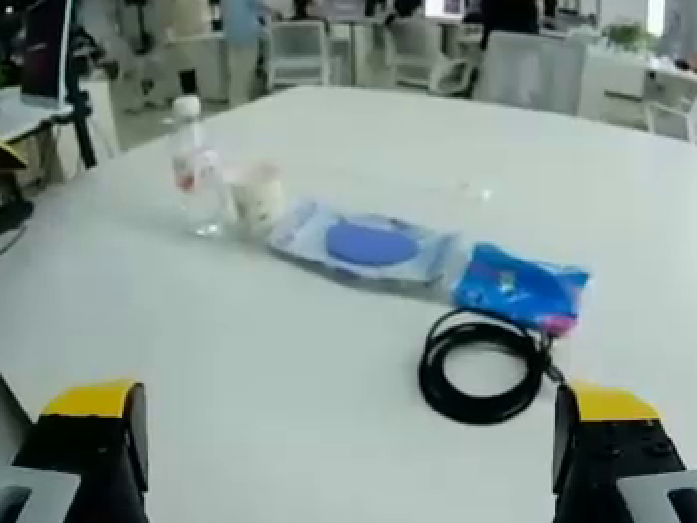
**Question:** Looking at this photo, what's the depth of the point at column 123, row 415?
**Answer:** Its depth is about 8.6 cm.

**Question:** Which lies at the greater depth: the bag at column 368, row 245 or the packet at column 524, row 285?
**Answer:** The bag sits farther back.

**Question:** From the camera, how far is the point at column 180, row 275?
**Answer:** Roughly 46.0 cm from the viewpoint.

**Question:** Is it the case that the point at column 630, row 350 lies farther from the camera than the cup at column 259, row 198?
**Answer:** No.

